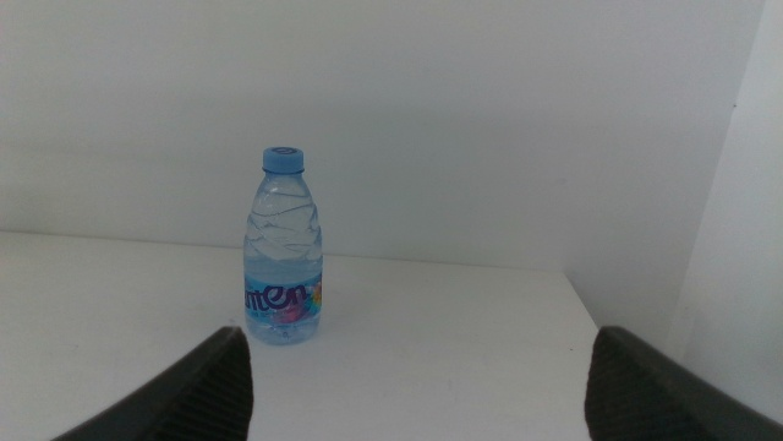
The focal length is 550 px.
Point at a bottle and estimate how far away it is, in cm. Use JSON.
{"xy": [284, 259], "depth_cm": 44.6}
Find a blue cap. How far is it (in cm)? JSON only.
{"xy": [284, 158], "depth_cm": 43.2}
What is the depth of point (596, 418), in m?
0.11
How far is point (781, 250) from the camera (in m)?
0.50
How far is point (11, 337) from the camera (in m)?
0.44
